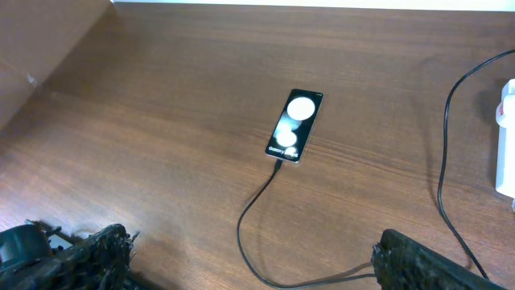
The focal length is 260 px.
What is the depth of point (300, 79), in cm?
59.3
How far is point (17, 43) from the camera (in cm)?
76.8
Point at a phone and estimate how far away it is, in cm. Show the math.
Pixel: (288, 138)
Edge pixels: (279, 118), (309, 129)
Size in the image = sqrt((309 - 279)^2 + (129 - 118)^2) = 32 px
Real size ≈ 6.7 cm
Distance = focal length * real size / size in the image = 260 * 6.7 / 32 = 54.4 cm
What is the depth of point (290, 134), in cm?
52.1
